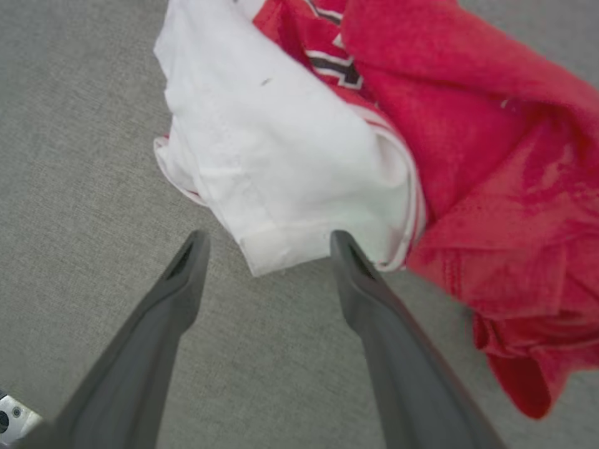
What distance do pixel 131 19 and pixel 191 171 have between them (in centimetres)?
11.1

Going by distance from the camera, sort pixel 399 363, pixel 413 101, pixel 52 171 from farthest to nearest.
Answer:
pixel 52 171
pixel 413 101
pixel 399 363

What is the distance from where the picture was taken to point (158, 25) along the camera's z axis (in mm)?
152

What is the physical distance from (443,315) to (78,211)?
193mm

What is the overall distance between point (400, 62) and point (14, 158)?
0.193 meters

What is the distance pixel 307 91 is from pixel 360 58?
4.3 cm

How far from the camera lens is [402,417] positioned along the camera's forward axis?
0.062 metres

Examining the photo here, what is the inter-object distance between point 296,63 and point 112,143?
0.357 feet

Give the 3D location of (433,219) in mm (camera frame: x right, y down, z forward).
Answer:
(51, -2, 122)

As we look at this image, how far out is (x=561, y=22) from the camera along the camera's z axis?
17.8 centimetres

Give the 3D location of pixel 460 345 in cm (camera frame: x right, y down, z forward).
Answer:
(8.0, 6.0, 15.9)

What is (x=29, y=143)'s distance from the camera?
144 millimetres

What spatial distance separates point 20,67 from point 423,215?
21.5cm

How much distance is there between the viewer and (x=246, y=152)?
9.9 cm

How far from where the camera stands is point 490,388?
0.525ft

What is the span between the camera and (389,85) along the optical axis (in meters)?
0.117

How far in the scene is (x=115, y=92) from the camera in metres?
0.147

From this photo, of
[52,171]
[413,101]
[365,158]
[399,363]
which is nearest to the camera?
[399,363]

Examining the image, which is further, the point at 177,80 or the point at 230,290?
the point at 230,290

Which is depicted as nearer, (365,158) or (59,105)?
(365,158)

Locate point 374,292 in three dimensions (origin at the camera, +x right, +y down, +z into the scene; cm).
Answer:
(1.9, 1.7, 8.1)

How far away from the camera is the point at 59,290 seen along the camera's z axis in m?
0.147
